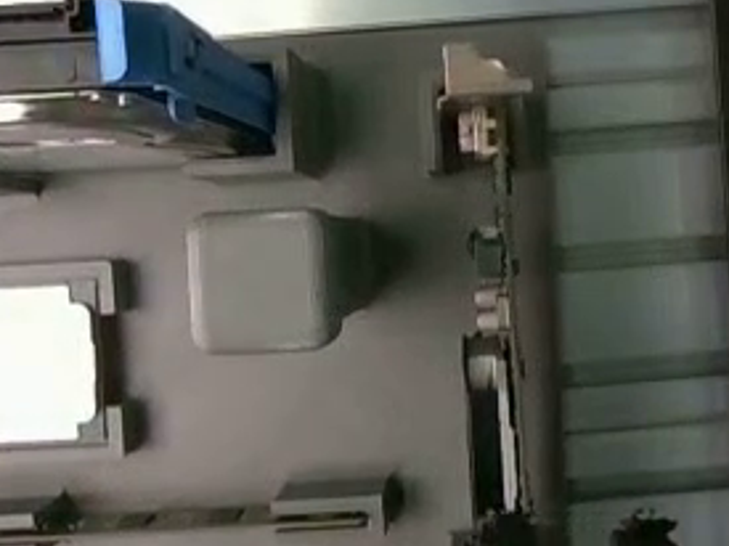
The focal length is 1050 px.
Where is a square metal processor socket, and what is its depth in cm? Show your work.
Position in the image: (33, 337)
Endpoints: (33, 265), (41, 448)
Apparent size = √((41 − 33)² + (448 − 265)²) = 183 px
True size ≈ 6.0 cm
Distance from the camera = focal length × true size / apparent size = 1050 × 6.0 / 183 = 34.4 cm
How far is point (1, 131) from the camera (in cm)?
21.4
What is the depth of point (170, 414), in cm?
35.3
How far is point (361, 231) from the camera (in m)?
0.346
